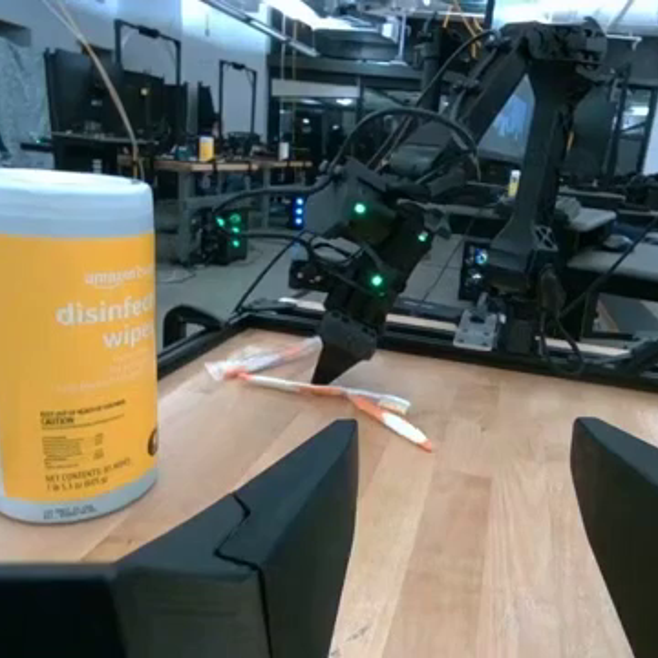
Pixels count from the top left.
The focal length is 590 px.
Prompt: What's the along-axis gap between the gripper tips and the white lid? Reply in plain English.
Response: 22.4cm forward.

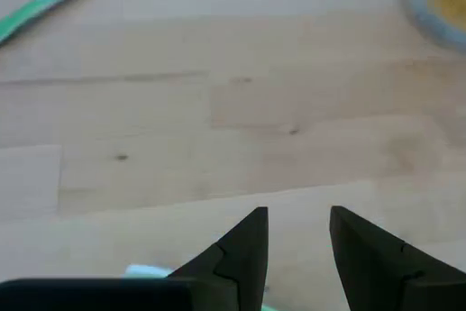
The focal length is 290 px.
Prompt: What's the along-axis gap between the gripper tips and the green toothbrush? Reply in plain English.
Response: 13.3cm forward.

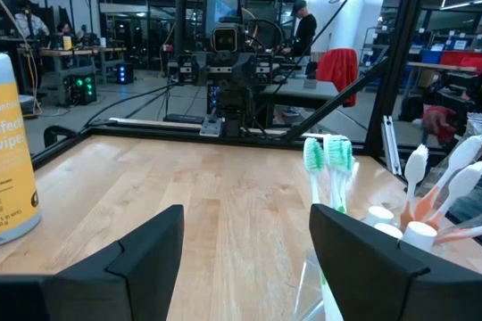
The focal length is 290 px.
Prompt: What's the along-axis gap between the gripper tips and the white cap at x=419, y=236? Reply in plain English.
Response: 11.9cm forward.

